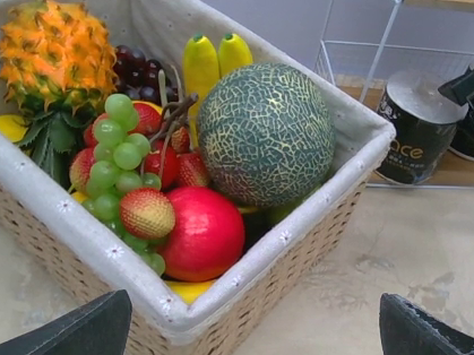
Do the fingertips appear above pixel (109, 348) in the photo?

yes

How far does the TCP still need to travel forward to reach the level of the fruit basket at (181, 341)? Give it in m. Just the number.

0.048

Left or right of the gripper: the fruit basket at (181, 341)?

left

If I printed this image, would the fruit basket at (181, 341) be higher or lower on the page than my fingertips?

lower

